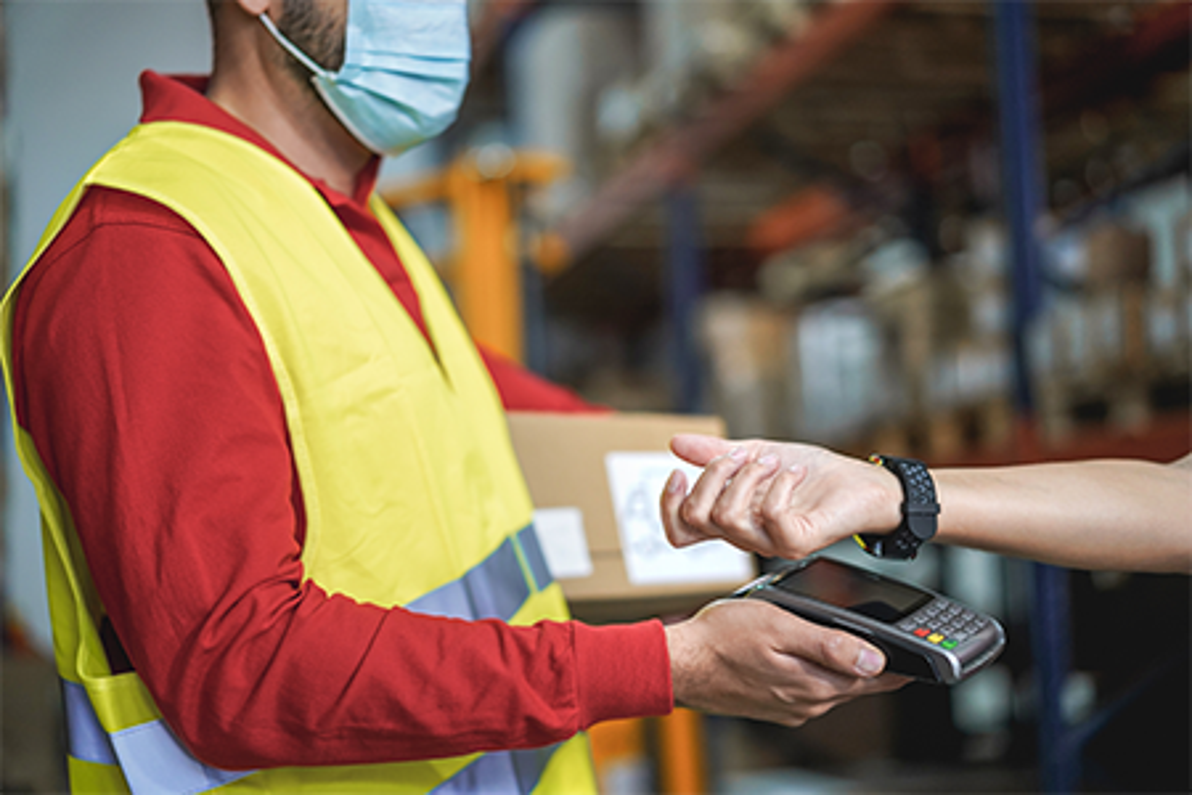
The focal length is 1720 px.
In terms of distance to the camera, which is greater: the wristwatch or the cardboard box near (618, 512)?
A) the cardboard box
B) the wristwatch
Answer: A) the cardboard box
